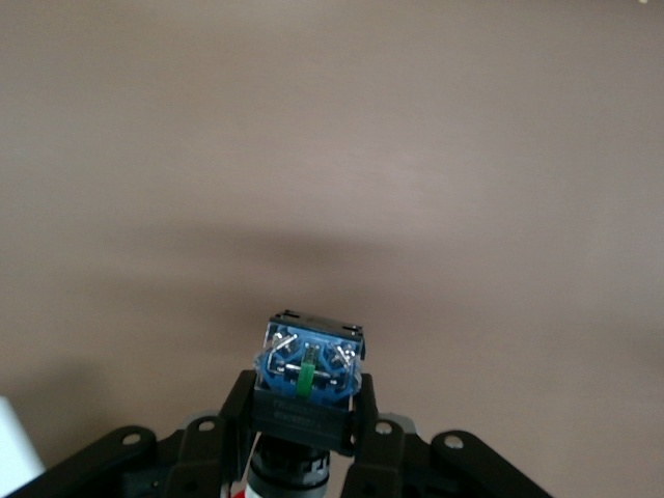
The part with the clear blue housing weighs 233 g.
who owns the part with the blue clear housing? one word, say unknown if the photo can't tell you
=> Unknown
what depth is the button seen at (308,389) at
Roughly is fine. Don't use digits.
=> Thirteen centimetres
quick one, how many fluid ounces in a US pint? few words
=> 16 US fluid ounces
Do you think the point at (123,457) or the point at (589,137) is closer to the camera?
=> The point at (123,457)
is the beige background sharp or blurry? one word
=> Blurry
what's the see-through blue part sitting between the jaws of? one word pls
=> Gripper
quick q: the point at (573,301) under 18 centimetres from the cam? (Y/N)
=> N
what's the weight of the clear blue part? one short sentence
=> It weighs 233 g.
